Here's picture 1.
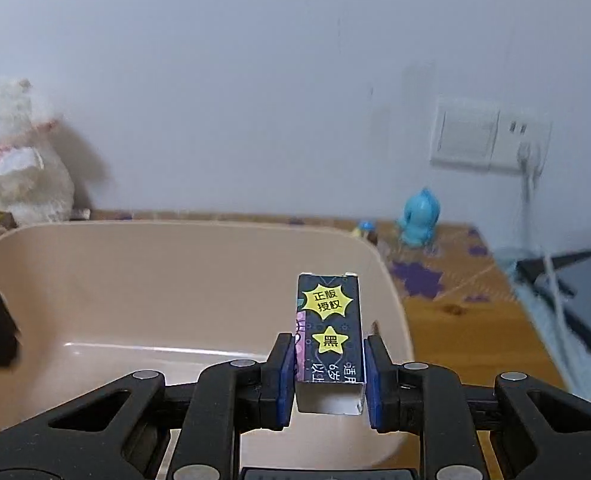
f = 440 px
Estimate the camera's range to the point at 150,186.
Approximately 620 mm
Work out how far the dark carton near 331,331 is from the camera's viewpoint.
Approximately 133 mm
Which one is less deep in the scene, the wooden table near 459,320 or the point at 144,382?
The point at 144,382
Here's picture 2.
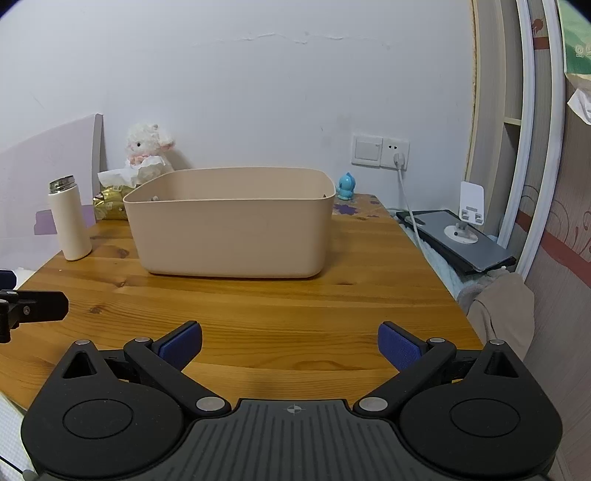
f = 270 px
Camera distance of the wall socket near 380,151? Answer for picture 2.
Approximately 717 mm
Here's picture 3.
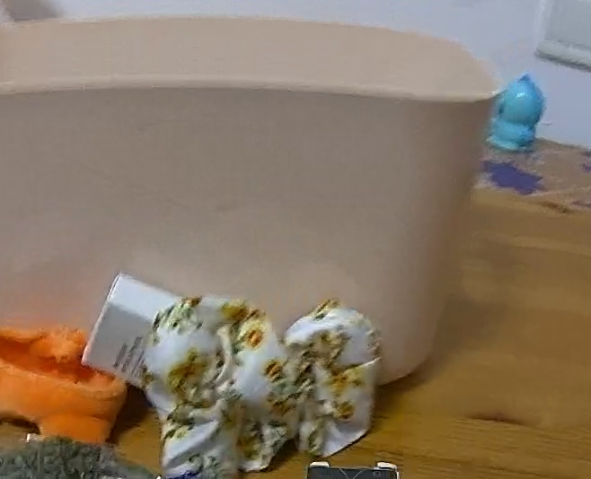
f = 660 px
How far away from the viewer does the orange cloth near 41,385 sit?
Approximately 211 mm
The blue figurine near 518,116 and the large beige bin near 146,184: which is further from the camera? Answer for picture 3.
The blue figurine
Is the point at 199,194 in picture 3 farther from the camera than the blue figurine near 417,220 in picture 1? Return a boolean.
False
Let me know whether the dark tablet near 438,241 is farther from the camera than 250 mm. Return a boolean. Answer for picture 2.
True
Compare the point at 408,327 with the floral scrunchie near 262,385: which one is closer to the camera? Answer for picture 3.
The floral scrunchie near 262,385
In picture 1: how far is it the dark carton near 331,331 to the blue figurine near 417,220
Approximately 425 mm
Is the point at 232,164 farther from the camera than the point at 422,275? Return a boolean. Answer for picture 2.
True
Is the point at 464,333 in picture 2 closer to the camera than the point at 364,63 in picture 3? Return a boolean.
True
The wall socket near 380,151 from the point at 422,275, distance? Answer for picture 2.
Approximately 466 mm
